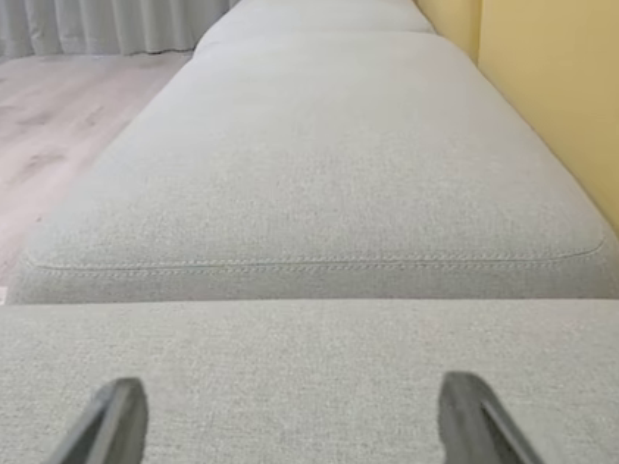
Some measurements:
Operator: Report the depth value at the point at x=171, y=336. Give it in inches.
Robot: 16.2 in
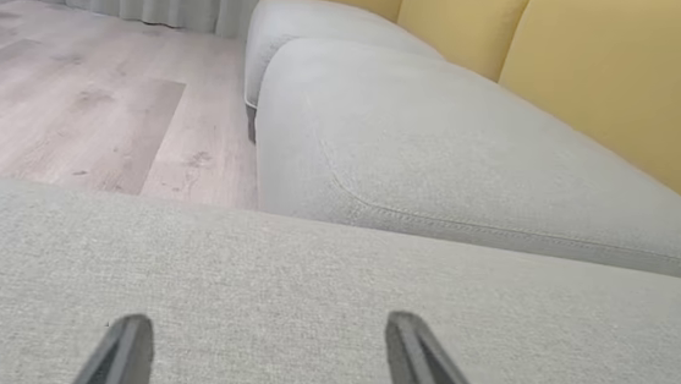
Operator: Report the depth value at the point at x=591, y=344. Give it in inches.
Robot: 13.6 in
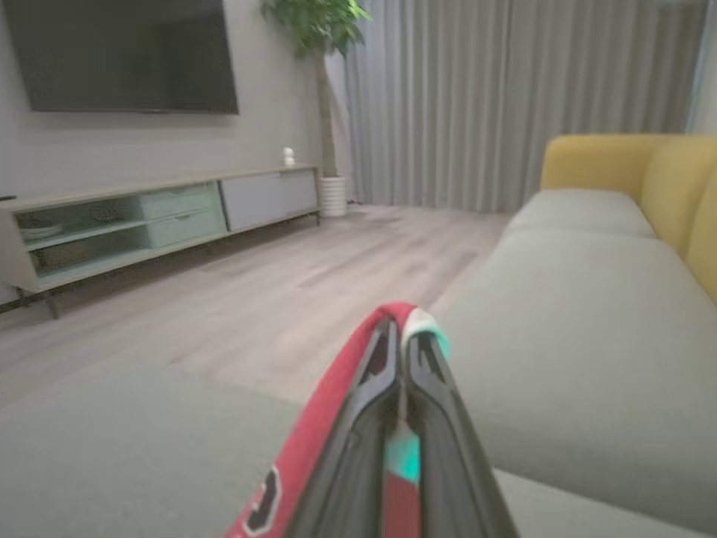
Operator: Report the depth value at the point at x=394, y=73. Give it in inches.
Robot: 138.5 in
